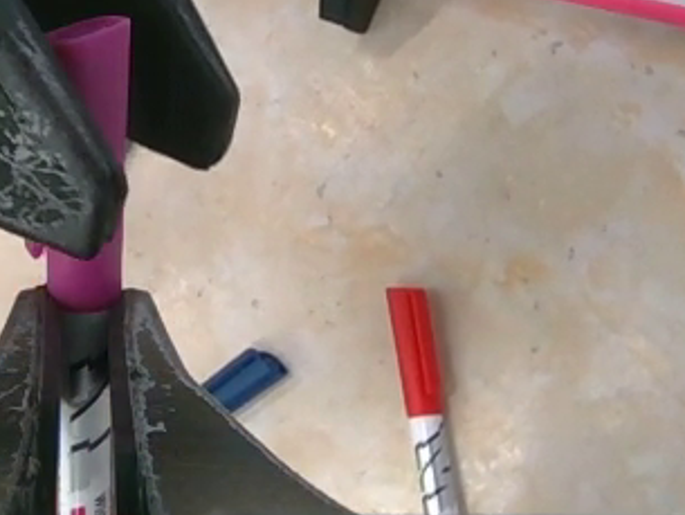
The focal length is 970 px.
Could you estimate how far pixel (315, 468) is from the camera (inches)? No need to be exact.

Its depth is about 13in.

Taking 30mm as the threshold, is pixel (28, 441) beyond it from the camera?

yes

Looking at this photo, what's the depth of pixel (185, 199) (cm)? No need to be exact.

Roughly 36cm.

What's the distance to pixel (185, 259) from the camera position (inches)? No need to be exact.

Close to 14in.

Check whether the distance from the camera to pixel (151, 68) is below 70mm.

no

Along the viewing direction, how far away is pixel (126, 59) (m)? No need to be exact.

Somewhere near 0.12m.

